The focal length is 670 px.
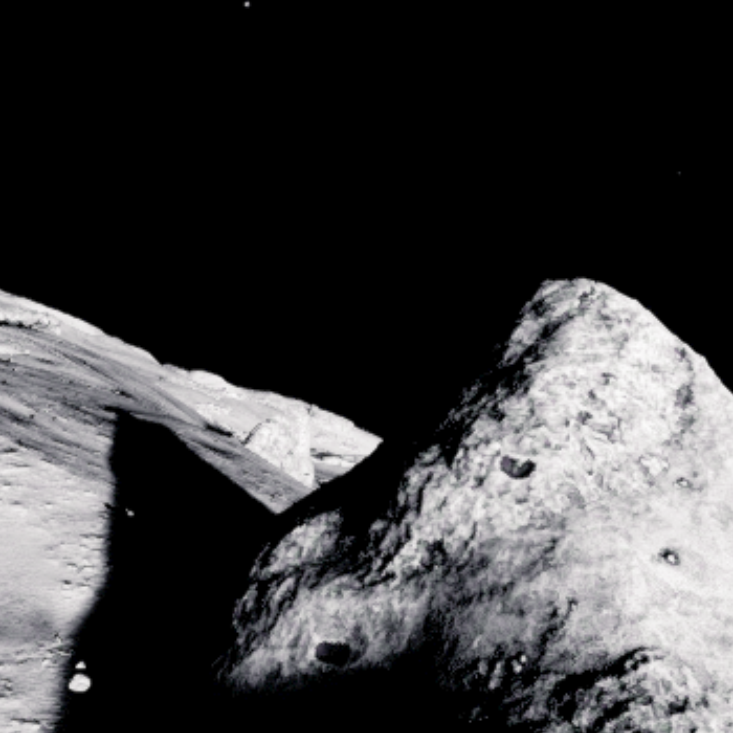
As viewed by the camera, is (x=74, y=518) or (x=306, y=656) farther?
(x=74, y=518)

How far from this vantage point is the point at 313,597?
2.14m

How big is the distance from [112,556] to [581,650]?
3.46m

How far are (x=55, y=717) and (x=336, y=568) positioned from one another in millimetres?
1654

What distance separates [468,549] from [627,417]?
2.27 feet

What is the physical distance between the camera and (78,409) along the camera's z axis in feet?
25.7

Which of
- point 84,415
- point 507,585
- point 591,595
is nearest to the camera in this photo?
point 591,595

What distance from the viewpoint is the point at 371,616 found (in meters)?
1.97

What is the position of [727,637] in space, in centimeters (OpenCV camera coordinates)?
(89, 67, 152)

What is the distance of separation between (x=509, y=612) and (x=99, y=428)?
21.9 ft

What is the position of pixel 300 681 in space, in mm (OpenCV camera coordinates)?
(-202, 989, 1972)

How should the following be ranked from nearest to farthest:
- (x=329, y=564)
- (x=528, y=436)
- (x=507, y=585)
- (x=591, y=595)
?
(x=591, y=595) < (x=507, y=585) < (x=528, y=436) < (x=329, y=564)

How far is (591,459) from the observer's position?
205cm

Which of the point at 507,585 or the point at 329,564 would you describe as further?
the point at 329,564

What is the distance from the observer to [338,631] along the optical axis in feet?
6.57

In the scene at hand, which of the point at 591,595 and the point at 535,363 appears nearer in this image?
the point at 591,595

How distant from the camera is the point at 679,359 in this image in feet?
7.82

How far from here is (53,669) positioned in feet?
10.3

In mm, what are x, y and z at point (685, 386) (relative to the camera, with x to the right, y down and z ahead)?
(1111, 86, 2280)

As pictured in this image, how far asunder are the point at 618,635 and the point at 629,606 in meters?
0.10

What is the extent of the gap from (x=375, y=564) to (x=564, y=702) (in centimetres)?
84

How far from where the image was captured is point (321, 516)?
2.53m

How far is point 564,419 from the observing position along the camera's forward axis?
2151 millimetres
